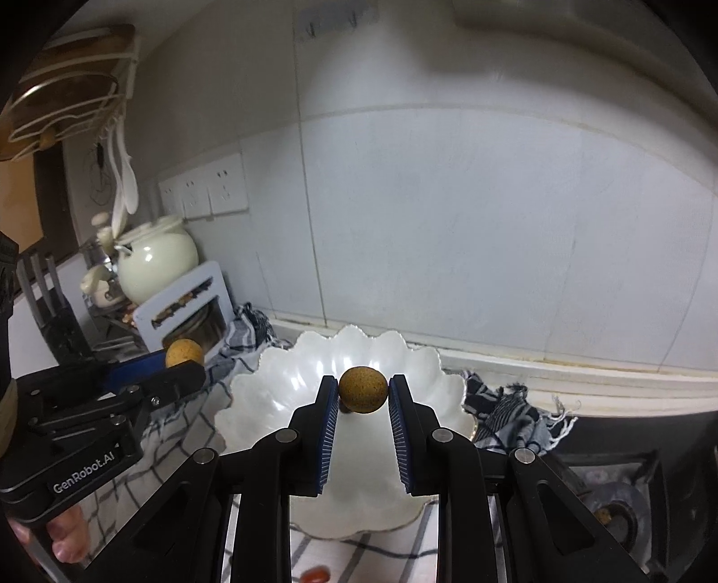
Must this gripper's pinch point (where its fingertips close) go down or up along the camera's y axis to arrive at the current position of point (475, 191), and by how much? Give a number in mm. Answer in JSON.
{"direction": "up", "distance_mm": 164}

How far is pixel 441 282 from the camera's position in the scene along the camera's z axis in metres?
0.337

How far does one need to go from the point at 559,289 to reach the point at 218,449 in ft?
1.582

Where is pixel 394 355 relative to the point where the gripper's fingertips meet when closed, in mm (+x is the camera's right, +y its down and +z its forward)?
(41, 28, 246)

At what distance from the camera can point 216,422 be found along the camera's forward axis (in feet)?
0.838

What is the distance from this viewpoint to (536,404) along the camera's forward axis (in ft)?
1.067

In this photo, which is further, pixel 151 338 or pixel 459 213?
pixel 151 338

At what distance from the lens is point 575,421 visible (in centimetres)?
27.1

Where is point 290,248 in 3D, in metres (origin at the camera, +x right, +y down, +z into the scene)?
(-0.107, -0.088, 0.392)

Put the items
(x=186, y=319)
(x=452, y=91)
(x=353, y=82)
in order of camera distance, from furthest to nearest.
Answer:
1. (x=186, y=319)
2. (x=353, y=82)
3. (x=452, y=91)

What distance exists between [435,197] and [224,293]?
38.0 centimetres

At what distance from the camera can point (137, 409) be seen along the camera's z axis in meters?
0.084

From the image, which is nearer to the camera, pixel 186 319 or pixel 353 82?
pixel 353 82

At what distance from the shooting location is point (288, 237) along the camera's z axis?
0.382 meters

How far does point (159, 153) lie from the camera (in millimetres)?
374

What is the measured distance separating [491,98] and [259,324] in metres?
0.471

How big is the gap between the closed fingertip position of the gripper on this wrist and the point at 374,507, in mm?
185

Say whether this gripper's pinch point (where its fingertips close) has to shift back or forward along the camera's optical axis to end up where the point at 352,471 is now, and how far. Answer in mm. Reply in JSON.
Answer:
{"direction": "forward", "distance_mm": 142}

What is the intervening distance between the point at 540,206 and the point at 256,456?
323 millimetres

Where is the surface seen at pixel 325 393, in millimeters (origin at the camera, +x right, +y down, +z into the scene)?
(-15, 34, 107)

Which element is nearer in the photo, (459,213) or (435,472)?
(435,472)

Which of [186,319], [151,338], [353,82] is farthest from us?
[186,319]

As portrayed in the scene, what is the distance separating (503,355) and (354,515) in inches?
11.26

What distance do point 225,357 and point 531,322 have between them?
0.472 metres

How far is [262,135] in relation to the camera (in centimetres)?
30.7

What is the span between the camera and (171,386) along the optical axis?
11.0cm

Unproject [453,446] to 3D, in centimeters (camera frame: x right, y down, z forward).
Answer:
(2.7, 4.1, 7.2)
